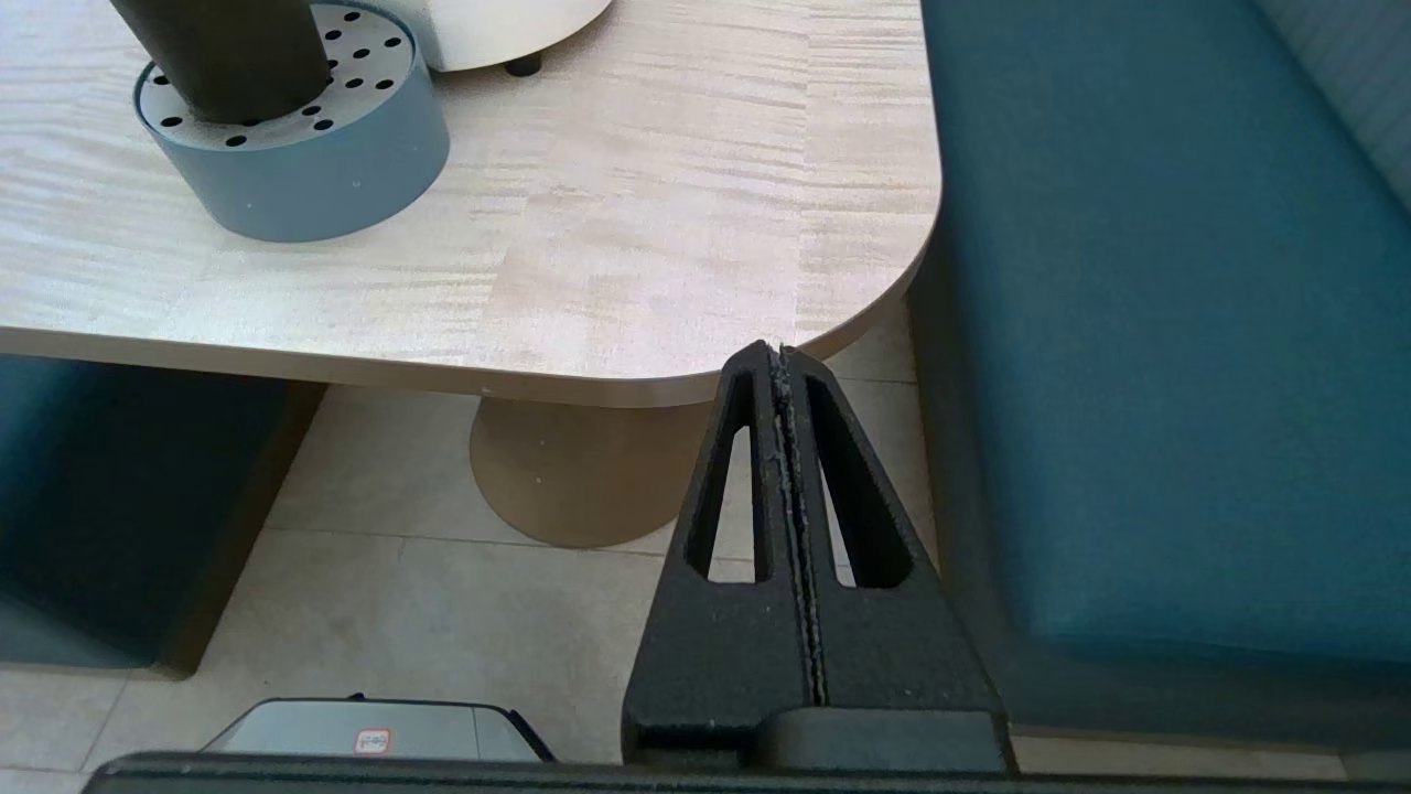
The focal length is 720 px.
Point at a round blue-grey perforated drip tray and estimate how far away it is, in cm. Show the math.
Location: (305, 174)
Edge pixels: (181, 173), (429, 83)
Apparent size = sqrt((429 - 181)^2 + (173 - 83)^2) = 264 px
Physical size: about 11.0 cm
Distance from the camera = focal length * physical size / apparent size = 720 * 11.0 / 264 = 30.0 cm
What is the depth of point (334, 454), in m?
1.075
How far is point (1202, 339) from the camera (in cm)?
62.7
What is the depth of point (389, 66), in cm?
32.0
